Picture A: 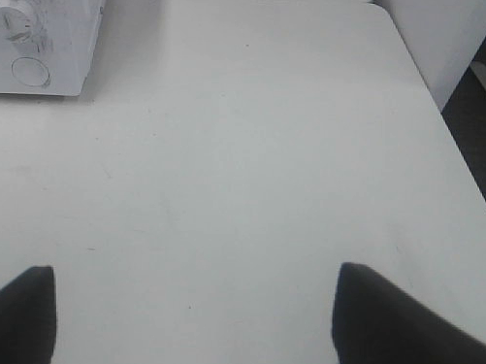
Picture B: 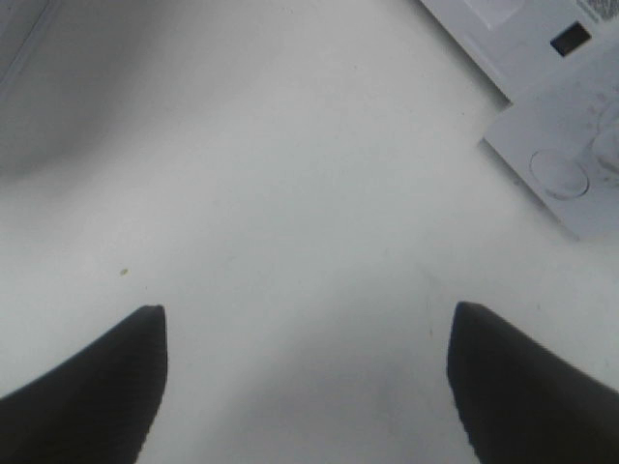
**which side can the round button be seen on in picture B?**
right

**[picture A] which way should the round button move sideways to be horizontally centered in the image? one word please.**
right

